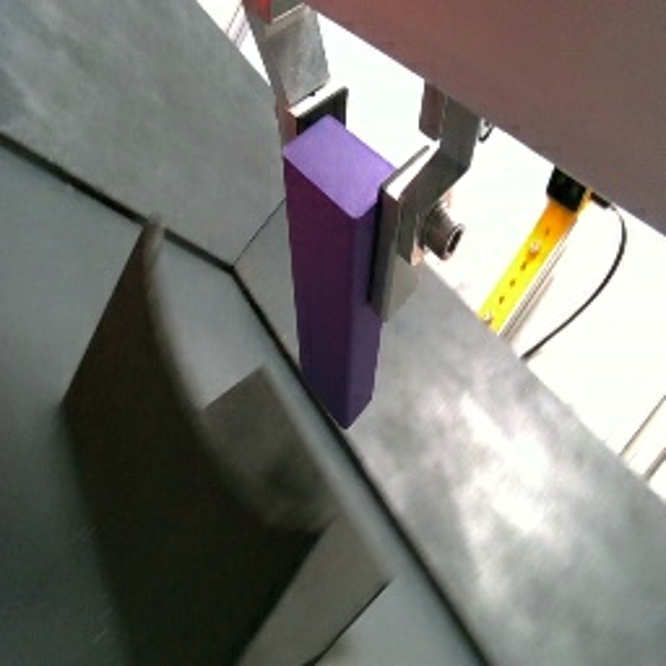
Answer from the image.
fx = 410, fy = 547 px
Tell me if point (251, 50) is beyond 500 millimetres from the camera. Yes.
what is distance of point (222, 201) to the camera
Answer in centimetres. 45.9 centimetres.
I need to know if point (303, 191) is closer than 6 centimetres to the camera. No.
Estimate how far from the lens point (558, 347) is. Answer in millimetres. Roughly 487 millimetres.
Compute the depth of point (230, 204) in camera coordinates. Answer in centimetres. Looks like 46.8 centimetres.
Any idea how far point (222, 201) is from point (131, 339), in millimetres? Somewhere around 327 millimetres.
